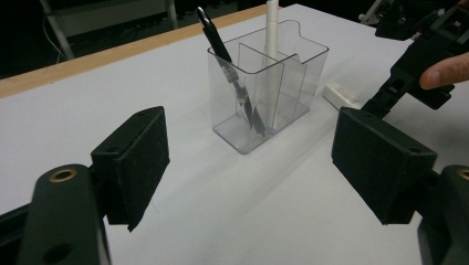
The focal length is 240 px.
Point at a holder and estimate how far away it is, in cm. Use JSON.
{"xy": [251, 114], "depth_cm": 22.3}
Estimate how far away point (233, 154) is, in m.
0.266
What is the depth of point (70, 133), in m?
0.284
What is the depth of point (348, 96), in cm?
31.0
